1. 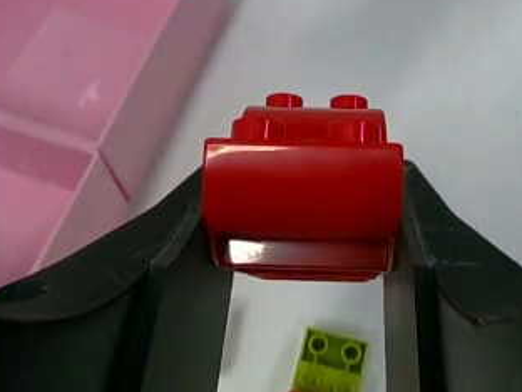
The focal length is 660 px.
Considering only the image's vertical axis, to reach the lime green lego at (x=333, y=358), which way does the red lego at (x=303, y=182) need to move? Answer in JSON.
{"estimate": "down"}
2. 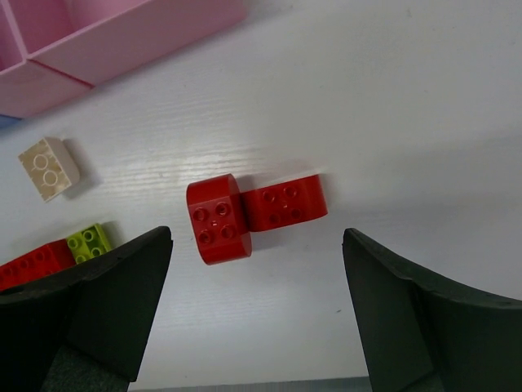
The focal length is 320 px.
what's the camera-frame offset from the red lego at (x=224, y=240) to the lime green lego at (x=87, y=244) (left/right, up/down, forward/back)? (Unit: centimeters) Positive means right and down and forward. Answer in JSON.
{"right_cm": -12.4, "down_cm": 1.2, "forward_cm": 5.4}
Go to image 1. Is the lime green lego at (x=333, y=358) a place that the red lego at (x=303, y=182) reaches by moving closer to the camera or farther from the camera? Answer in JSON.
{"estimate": "farther"}
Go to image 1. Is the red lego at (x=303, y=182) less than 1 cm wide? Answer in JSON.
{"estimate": false}
